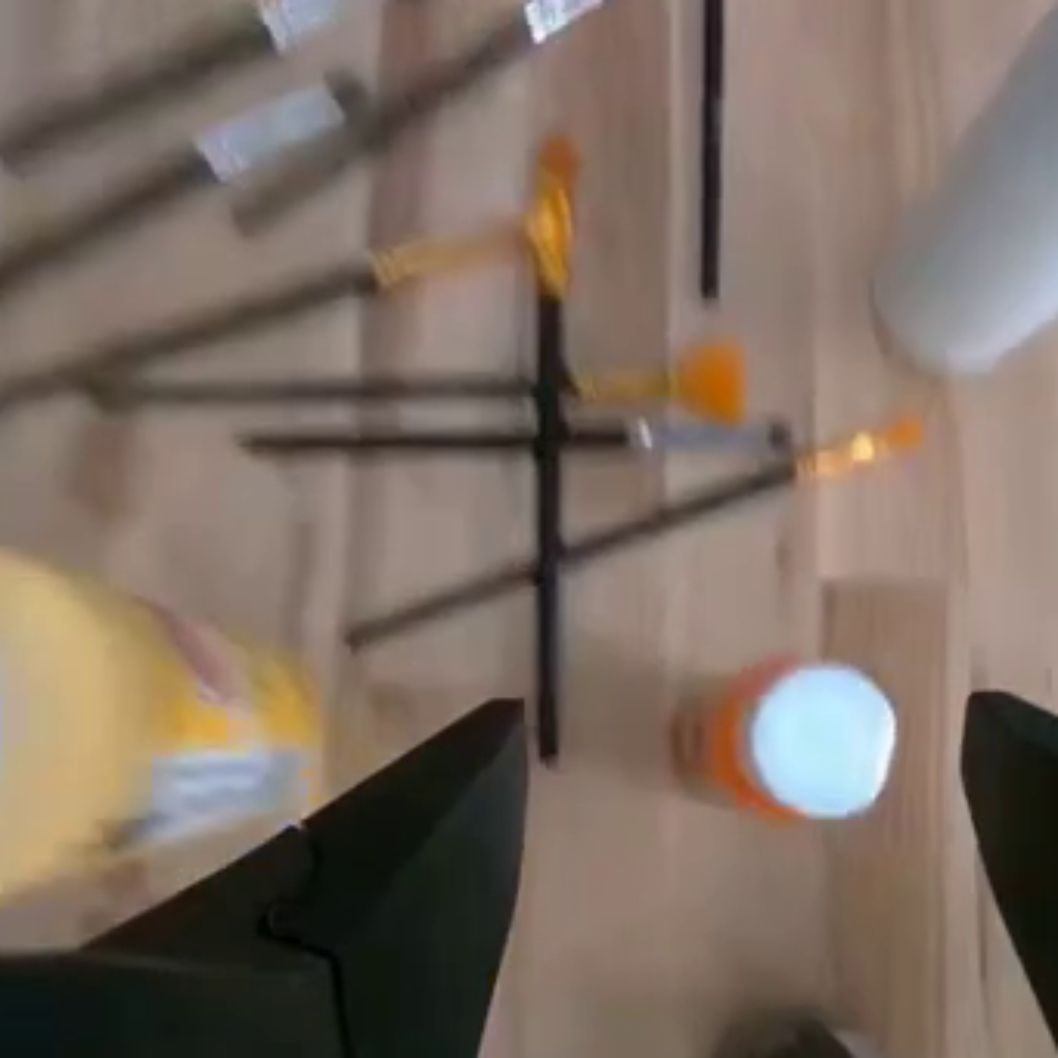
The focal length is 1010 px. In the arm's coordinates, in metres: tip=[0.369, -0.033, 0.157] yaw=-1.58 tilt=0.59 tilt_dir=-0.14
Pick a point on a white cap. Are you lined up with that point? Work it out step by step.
White cap: at (823, 718)
Spot straight below the gripper: (654, 769)
Offset right in the picture ≈ 0.023 m
Offset up in the picture ≈ 0.006 m
Picture right, in the arm's axes = (cos(yaw), sin(yaw)) = (cos(-1.58), sin(-1.58)) = (-0.009, -1.000)
Picture up, in the arm's axes = (-sin(yaw), cos(yaw)) = (1.000, -0.009)
Move = offset right × picture right + offset up × picture up = 0.023 × (-0.009, -1.000) + 0.006 × (1.000, -0.009) = (0.006, -0.023) m
New position = tip + move = (0.369, -0.033) + (0.006, -0.023) = (0.375, -0.056) m
Length of the move = √(0.006² + (-0.023)²) = 0.024 m
Lined up (within 0.02 m)? 0.024 ≥ 0.02, so no
